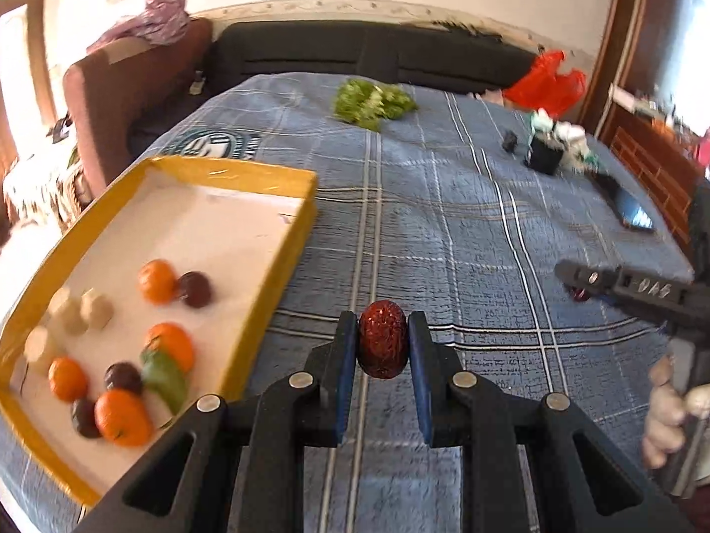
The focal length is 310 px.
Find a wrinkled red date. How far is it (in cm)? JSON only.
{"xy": [383, 337], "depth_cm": 10.6}
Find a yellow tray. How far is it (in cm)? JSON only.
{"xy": [264, 177], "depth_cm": 28.8}
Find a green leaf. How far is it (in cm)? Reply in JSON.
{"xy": [163, 375], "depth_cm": 13.2}
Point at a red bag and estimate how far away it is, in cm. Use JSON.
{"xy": [545, 85], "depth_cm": 96.8}
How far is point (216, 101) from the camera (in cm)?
48.6
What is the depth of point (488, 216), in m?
0.328
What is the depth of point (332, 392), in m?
0.075
